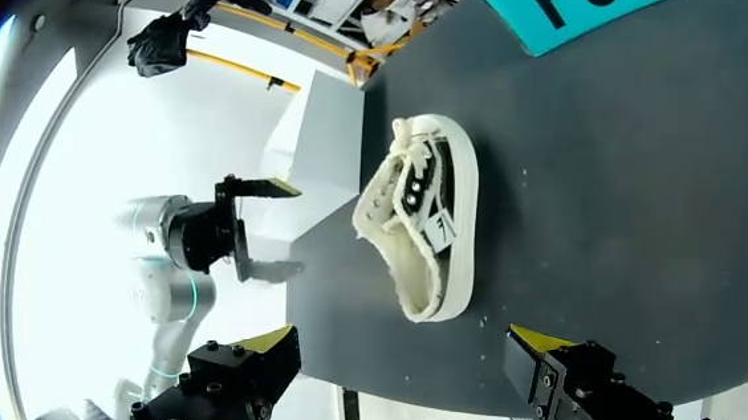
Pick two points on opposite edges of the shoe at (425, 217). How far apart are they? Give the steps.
True size: about 13.6 cm
Edges: (354, 215), (475, 220)
Size in pixels = sqrt((475 - 354)^2 + (220 - 215)^2) = 121 px
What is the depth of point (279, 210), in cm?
56.7
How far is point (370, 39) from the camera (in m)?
2.096
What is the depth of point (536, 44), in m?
0.253
